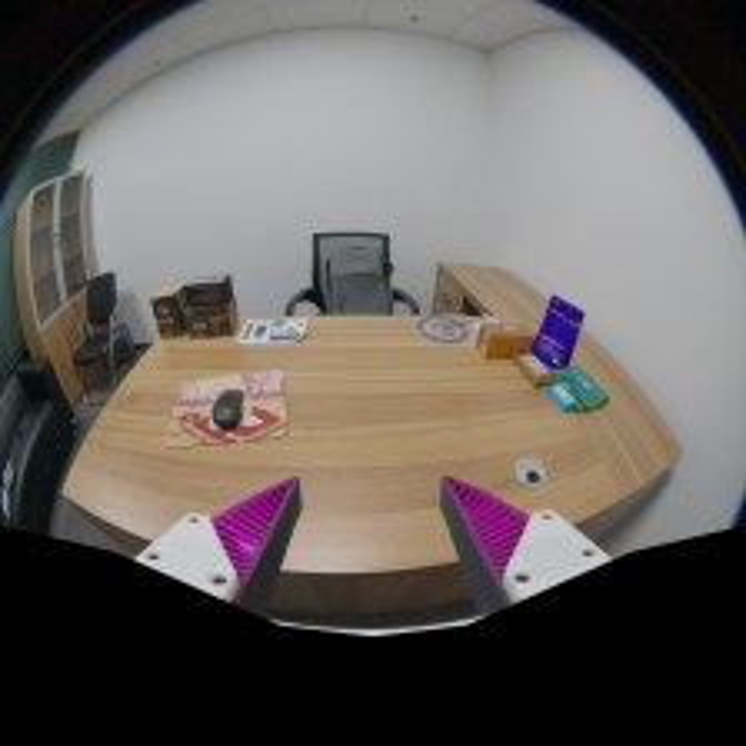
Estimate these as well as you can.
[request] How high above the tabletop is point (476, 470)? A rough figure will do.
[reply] 0 cm
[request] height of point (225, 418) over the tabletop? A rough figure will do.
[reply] 2 cm
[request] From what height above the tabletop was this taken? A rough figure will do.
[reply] 40 cm
